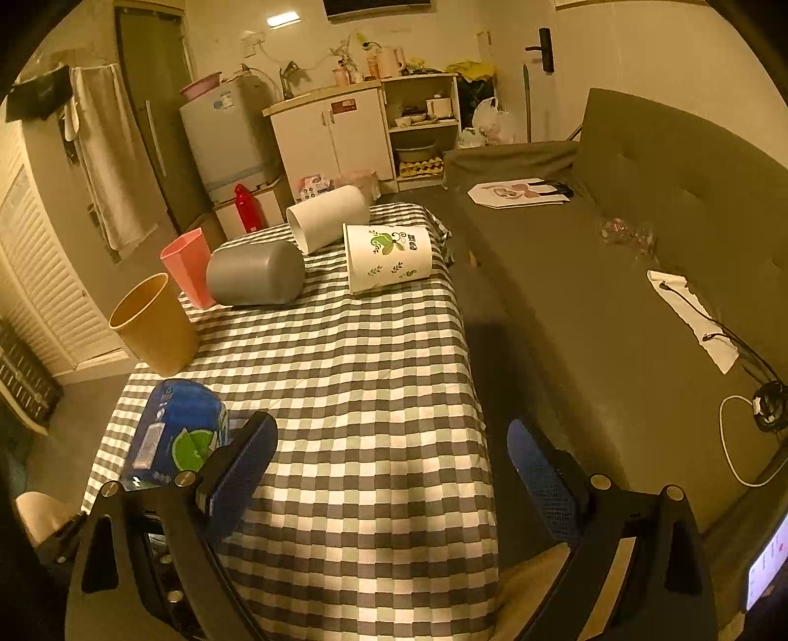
If the robot picked up the brown paper cup at (151, 321), it would carry it to the leaf-print cup at (381, 254) by moving it to the right in the frame.
In the frame, the cloth at (365, 533) relative to the pink cup at (187, 257) is on the right.
the cloth at (365, 533) is the destination; in depth from the camera, the leaf-print cup at (381, 254) goes closer
the pink cup at (187, 257) is the destination; in depth from the camera, the cloth at (365, 533) goes farther
Judged by distance to the camera, the brown paper cup at (151, 321) versus the cloth at (365, 533) is farther.
